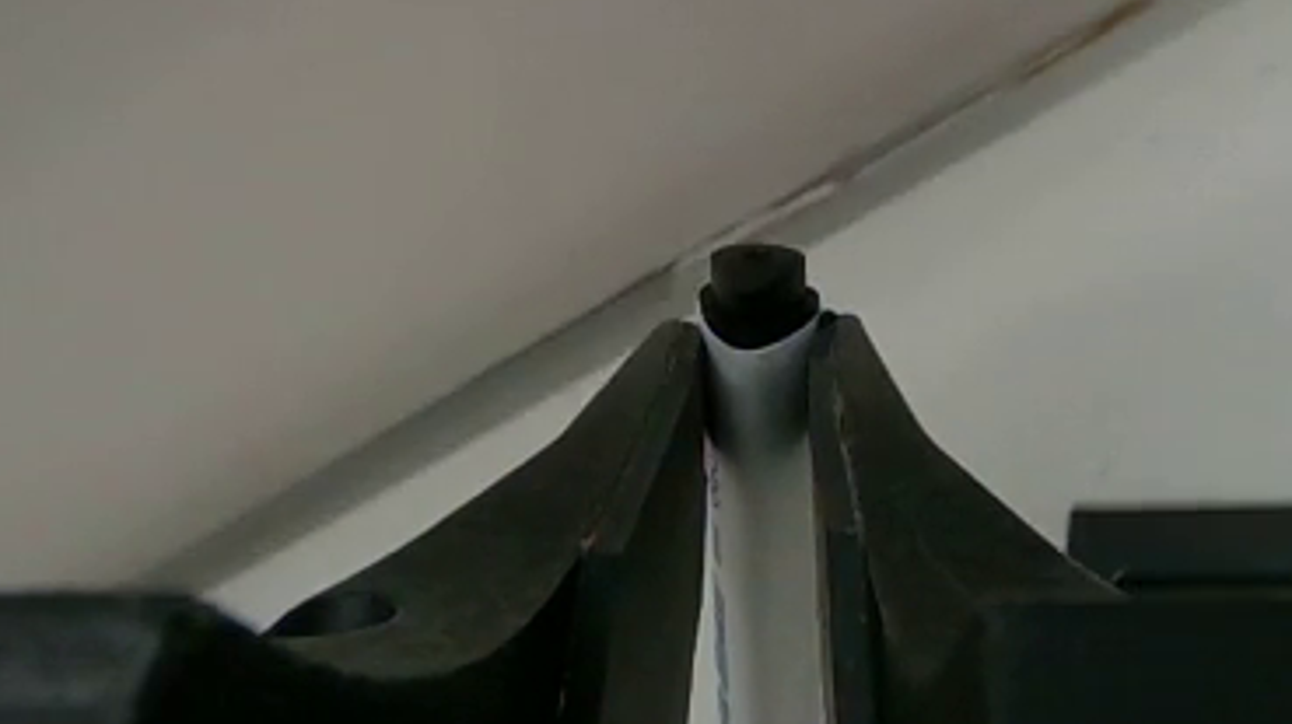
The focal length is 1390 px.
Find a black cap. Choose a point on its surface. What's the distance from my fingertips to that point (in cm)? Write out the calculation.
Where the fingertips would meet: at (763, 350), depth ~ 14.9 cm
Black cap: at (754, 302), depth ~ 14.5 cm
Forward = object depth - fingertip depth = 14.5 - 14.9 = -0.4 cm
Right of the fingertips ~ -0.1 cm
Down from the fingertips ~ -0.5 cm
Straight-line distance = sqrt(forward**2 + right**2 + down**2) = sqrt((-0.4)**2 + (-0.1)**2 + (-0.5)**2) = 0.6 cm
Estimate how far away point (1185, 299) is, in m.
0.460
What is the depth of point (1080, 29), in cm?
56.1
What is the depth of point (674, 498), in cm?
10.8
